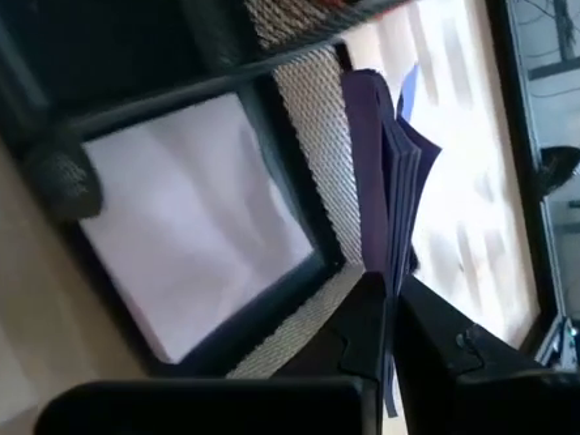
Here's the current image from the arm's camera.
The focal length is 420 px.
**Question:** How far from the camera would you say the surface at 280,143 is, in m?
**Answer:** In camera coordinates, the surface at 280,143 has a depth of 0.202 meters.

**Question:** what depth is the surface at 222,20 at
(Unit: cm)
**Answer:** The surface at 222,20 has a depth from the camera of 18.1 centimeters.

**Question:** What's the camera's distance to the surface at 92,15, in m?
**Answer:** Looking through the camera, the surface at 92,15 is about 0.150 meters away.

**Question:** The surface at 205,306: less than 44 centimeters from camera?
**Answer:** Yes

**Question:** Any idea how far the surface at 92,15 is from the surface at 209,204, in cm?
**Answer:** The surface at 92,15 and the surface at 209,204 are 7.6 centimeters apart.

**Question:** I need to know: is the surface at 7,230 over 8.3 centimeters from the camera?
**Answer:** Yes

